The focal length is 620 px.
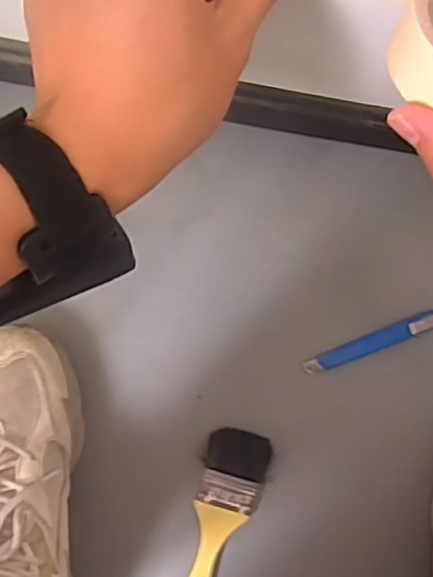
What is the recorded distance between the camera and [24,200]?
21.9 centimetres

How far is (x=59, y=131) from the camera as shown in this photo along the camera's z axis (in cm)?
23.1

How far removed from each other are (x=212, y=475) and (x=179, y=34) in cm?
39.8

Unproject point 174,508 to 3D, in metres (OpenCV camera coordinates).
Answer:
(-0.033, 0.182, 0.550)

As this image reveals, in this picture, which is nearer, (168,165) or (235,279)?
(168,165)

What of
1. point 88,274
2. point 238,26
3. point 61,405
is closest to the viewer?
point 238,26

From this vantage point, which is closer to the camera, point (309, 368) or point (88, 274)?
point (88, 274)

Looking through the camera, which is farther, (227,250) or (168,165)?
(227,250)

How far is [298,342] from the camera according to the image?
0.54 meters

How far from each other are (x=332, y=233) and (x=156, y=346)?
0.598 feet

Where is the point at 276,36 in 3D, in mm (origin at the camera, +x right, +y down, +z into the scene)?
(41, -174, 407)

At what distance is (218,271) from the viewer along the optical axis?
54.7cm

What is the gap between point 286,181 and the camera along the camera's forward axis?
1.711ft

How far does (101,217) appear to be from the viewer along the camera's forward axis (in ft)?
0.79

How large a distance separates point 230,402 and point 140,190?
1.081 ft

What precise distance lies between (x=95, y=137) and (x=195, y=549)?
1.372 feet

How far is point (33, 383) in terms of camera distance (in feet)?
1.64

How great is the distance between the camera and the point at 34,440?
0.49 metres

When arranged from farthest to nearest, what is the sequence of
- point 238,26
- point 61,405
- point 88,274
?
point 61,405
point 88,274
point 238,26

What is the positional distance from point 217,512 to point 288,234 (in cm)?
23.8

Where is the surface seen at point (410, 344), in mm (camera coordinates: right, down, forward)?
(170, 50, 538)

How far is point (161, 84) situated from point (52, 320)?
355 millimetres

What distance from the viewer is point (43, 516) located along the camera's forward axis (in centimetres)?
47.4
